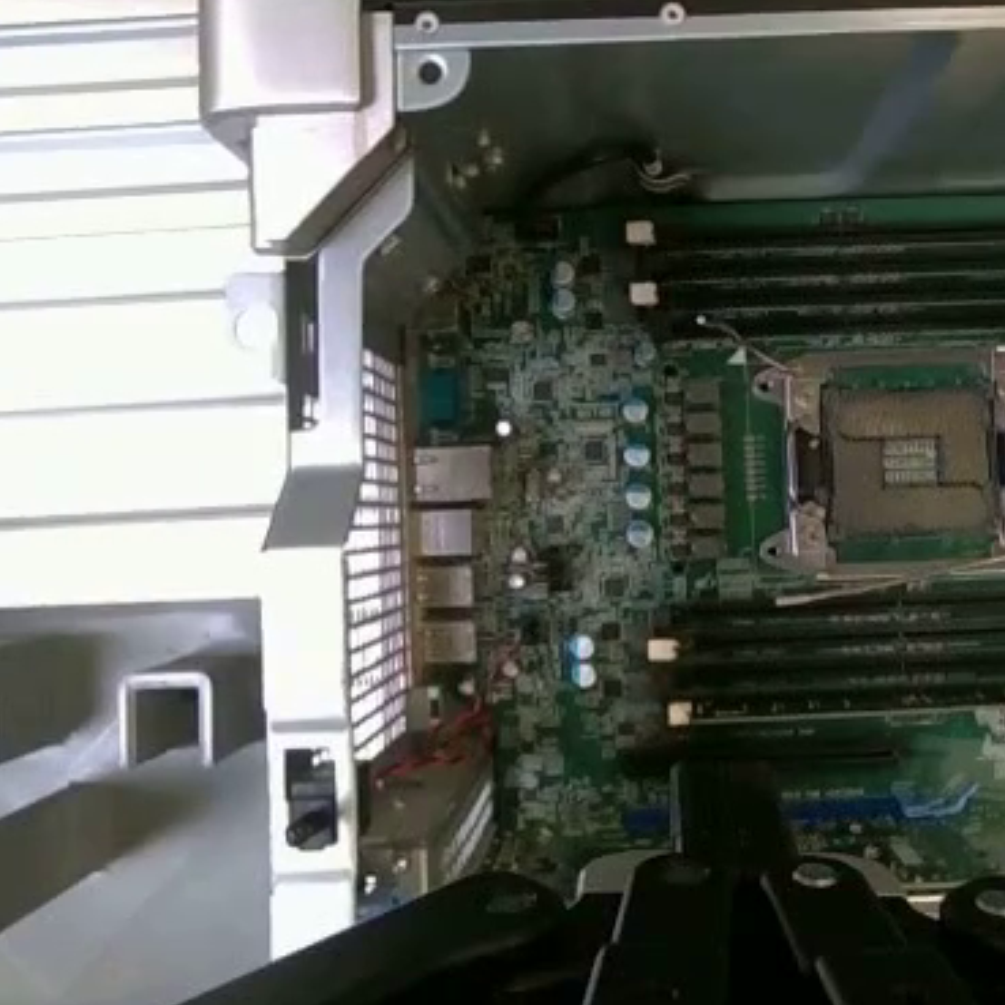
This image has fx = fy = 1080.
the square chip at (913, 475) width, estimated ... 5.3 cm.
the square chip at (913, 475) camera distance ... 36.2 cm.
